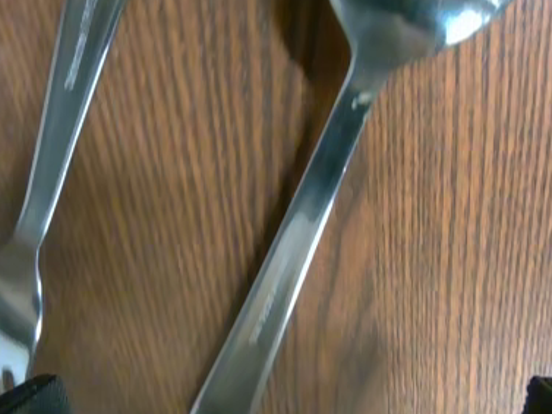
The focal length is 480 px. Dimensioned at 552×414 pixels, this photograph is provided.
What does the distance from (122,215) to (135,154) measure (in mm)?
18

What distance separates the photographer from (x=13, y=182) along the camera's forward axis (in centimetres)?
13.1

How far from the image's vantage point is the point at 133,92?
0.12m

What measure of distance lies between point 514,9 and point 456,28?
2.2cm

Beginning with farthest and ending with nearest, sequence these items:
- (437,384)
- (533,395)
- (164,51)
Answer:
(437,384)
(164,51)
(533,395)

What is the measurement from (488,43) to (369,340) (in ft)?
0.27

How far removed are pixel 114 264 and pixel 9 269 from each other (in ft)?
0.09

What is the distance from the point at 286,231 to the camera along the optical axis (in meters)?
0.12

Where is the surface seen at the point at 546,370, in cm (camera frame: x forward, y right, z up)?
(13.0, 7.7, -4.7)

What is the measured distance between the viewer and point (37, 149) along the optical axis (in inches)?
4.90

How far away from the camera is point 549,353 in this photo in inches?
5.05

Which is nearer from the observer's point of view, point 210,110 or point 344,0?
point 344,0

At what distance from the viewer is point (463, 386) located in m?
0.14

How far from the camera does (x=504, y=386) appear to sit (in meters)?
0.13

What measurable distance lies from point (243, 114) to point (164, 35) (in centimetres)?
2.5

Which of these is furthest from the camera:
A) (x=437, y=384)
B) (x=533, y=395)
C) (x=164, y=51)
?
(x=437, y=384)

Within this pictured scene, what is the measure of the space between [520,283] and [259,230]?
7.0cm

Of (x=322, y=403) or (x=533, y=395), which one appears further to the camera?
(x=322, y=403)

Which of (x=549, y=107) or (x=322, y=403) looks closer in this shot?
(x=549, y=107)

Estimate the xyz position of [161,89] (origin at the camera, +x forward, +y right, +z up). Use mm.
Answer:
(116, -27, 28)

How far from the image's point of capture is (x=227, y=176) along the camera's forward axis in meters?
0.12

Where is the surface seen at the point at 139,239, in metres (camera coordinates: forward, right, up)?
(0.132, -0.037, -0.009)

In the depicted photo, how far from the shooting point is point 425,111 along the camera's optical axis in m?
0.11
